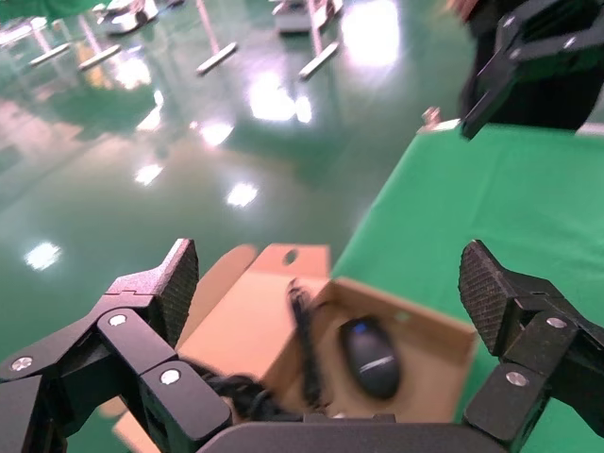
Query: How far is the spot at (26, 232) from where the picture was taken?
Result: Maybe 197.5 centimeters.
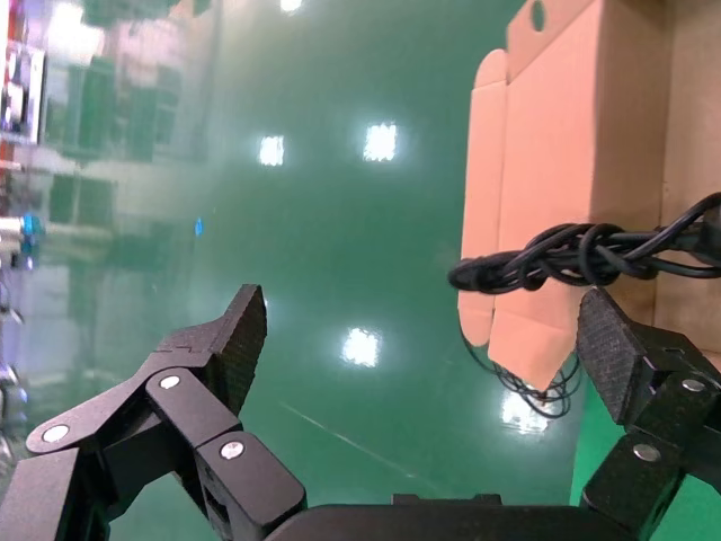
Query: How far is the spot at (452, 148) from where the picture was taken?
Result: Maybe 128.9 centimeters.
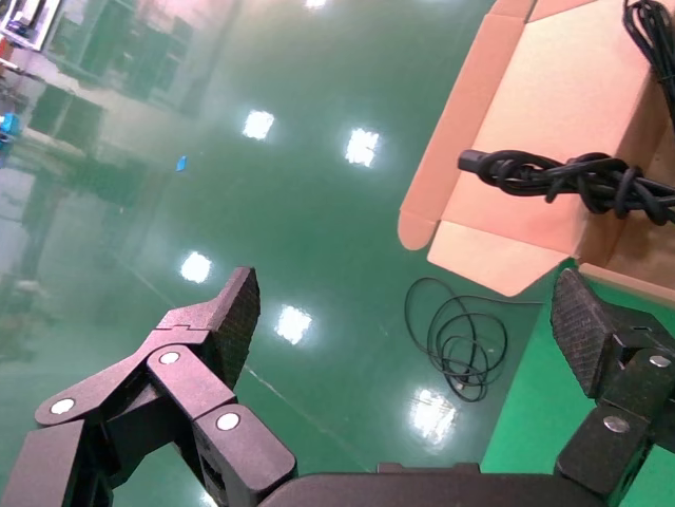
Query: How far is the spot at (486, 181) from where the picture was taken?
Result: Maybe 32.9 centimeters.
